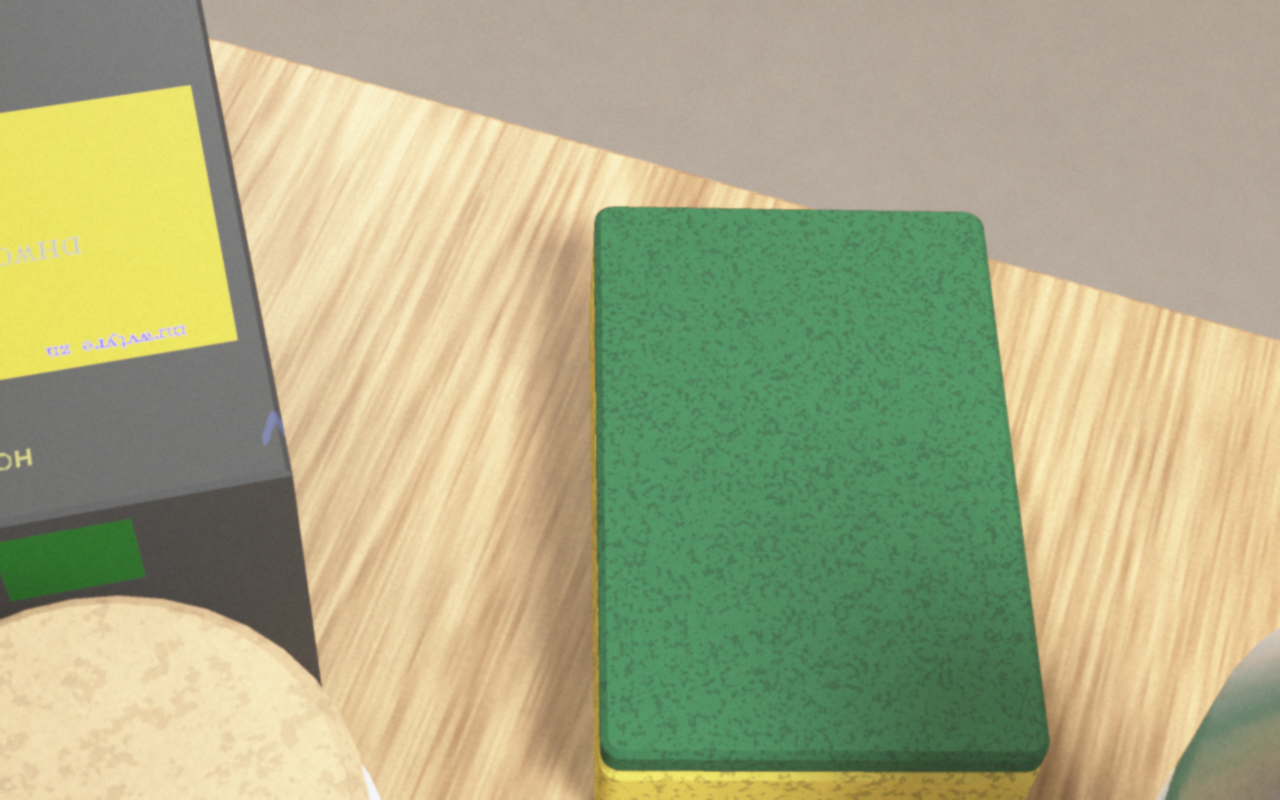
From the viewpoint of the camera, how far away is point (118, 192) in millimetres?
322

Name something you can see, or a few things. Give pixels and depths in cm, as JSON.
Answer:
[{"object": "sponge", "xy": [805, 512], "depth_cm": 34.8}]

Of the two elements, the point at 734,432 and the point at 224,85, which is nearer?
the point at 734,432

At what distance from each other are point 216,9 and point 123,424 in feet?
3.388

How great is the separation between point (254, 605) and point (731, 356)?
0.282 ft

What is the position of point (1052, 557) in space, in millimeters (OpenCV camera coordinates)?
(67, 26, 378)

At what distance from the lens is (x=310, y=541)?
1.222 feet

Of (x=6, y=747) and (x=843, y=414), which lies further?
(x=843, y=414)

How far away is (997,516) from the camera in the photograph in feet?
1.147

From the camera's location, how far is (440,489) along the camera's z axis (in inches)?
14.93

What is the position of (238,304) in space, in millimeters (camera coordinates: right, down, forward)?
(-54, -13, 313)

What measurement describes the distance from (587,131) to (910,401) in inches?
36.05

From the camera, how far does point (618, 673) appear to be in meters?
0.332

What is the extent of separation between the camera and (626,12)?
51.61 inches

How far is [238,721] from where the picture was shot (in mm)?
242

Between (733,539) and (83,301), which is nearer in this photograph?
(83,301)

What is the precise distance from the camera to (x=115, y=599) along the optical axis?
0.250 m
